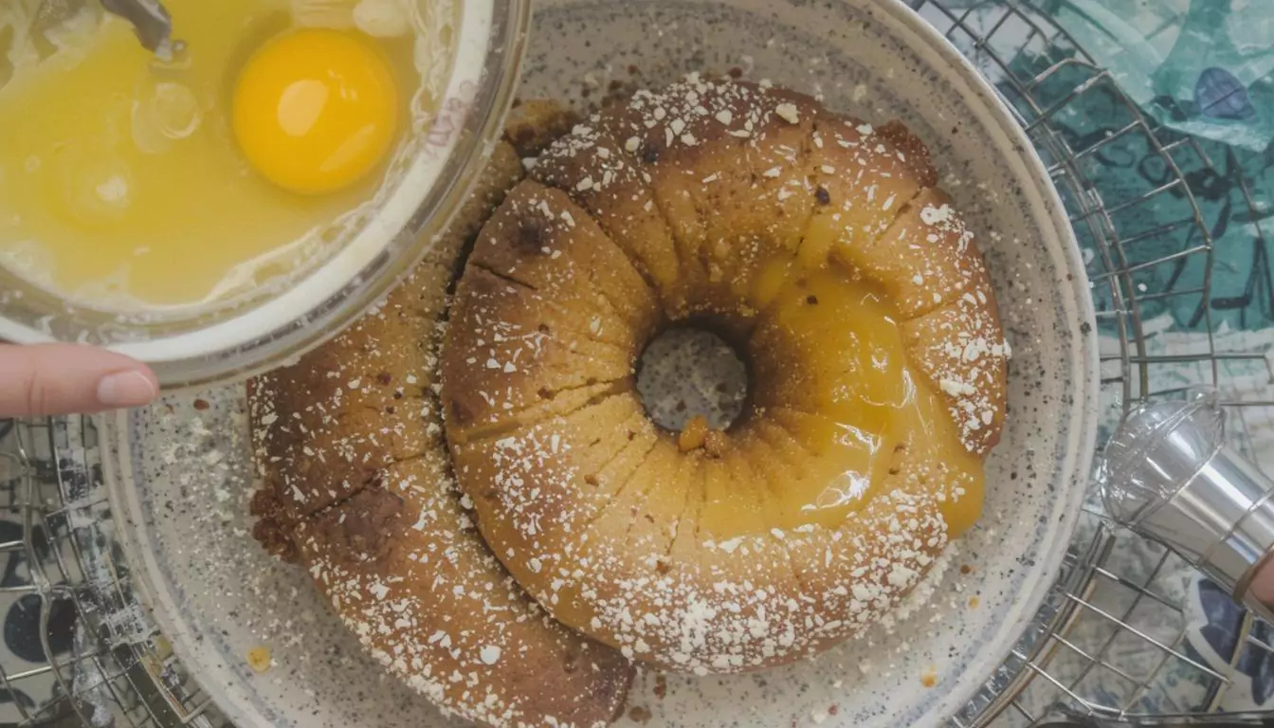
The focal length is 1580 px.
> depth from camera for the point at 435,188
A) 0.274 meters
B) 0.384 meters
C) 0.539 meters
B
> depth from camera for the bundt cake at 803,332
A) 0.453 meters
B) 0.880 meters
C) 3.323 meters
D) 1.710 meters
A
> depth from camera for the egg yolk at 316,110
A) 1.573 meters
B) 0.784 meters
C) 0.390 meters
D) 0.194 meters
C
> depth from camera for the point at 81,250
A) 2.415 meters
B) 0.707 meters
C) 0.383 meters
D) 1.307 meters
C
